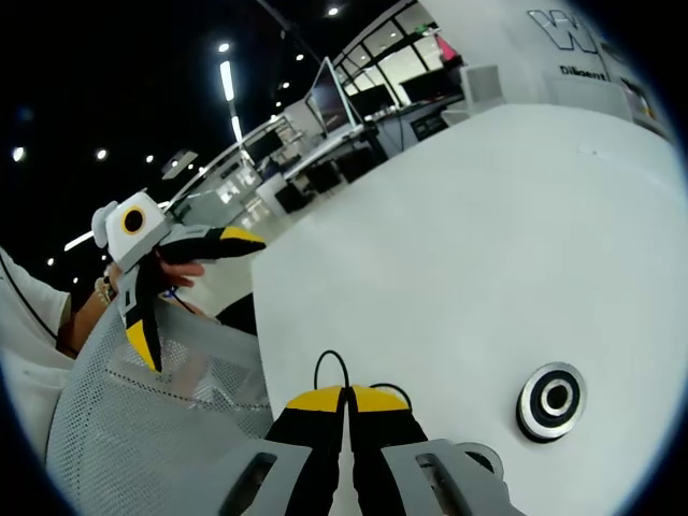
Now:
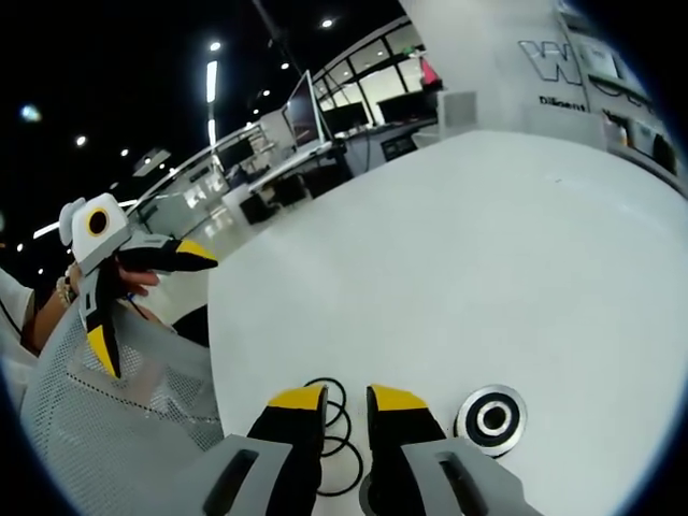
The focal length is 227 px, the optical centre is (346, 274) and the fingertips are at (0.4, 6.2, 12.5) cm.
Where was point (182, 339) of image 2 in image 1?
[227, 328]
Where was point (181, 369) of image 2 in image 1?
[227, 358]
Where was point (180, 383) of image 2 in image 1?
[225, 373]
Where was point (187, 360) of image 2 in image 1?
[234, 349]
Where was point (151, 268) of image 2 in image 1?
[194, 258]
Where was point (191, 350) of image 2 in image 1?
[238, 339]
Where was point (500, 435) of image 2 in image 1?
[562, 415]
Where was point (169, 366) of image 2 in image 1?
[214, 356]
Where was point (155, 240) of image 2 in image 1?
[196, 230]
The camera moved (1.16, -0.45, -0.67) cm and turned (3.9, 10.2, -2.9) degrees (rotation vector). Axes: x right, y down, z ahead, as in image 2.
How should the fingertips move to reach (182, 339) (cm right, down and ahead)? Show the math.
Match in image 1: (227, 328)
Lens distortion: too large to triangulate
Depth ≈ 23.5 cm
Right of the camera ≈ -21.8 cm
Down from the camera ≈ 8.6 cm
Offset = (right, down, depth) - fingertips = (-21.8, 8.6, 23.5) - (0.4, 6.2, 12.5) = (-22.2, 2.4, 11.0) cm
Between the fingers? no
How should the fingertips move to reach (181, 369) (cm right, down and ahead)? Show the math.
Match in image 1: (227, 358)
Lens distortion: too large to triangulate
Depth ≈ 19.9 cm
Right of the camera ≈ -19.6 cm
Down from the camera ≈ 11.3 cm
Offset = (right, down, depth) - fingertips = (-19.6, 11.3, 19.9) - (0.4, 6.2, 12.5) = (-20.0, 5.1, 7.4) cm
Between the fingers? no
